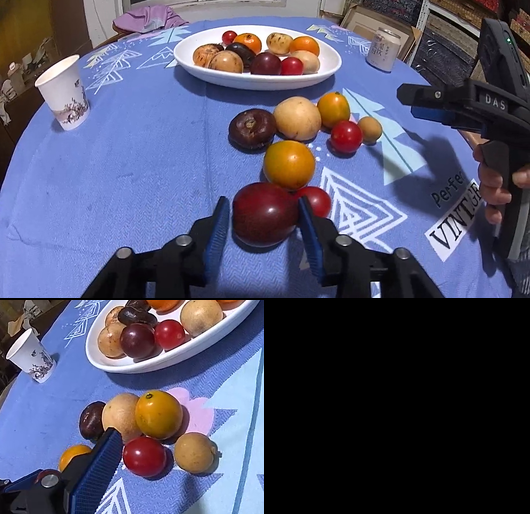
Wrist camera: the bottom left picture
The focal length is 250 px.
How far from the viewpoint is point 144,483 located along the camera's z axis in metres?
0.194

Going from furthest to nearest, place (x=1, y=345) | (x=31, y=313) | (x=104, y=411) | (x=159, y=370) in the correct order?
(x=1, y=345)
(x=31, y=313)
(x=159, y=370)
(x=104, y=411)

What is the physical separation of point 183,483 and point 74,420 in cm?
17.7

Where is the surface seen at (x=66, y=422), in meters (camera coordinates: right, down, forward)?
(-0.086, 0.021, 0.318)

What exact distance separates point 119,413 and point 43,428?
18.8 cm

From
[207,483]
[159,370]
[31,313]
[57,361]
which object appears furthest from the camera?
[31,313]

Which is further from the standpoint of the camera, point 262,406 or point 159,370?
point 159,370

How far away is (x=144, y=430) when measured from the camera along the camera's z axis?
0.191 metres

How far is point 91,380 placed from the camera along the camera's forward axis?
0.333 meters

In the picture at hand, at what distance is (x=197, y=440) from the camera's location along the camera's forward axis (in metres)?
0.158

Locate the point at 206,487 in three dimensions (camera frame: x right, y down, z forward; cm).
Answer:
(4.7, 5.6, 15.9)

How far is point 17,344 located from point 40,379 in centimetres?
8.5

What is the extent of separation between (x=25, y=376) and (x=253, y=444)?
0.506 metres

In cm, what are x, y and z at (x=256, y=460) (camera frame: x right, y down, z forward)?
(7.7, 3.7, 14.4)

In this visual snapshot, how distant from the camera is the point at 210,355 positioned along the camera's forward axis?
0.220 metres

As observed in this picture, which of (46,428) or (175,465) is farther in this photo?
(46,428)

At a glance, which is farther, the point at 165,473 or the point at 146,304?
the point at 146,304

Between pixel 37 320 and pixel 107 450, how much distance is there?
1472 mm

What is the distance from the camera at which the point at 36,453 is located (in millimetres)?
329

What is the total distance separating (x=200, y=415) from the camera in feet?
0.630

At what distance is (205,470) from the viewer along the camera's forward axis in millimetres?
165

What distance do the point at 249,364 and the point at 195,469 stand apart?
9.8 cm

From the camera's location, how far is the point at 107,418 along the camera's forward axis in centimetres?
21.7
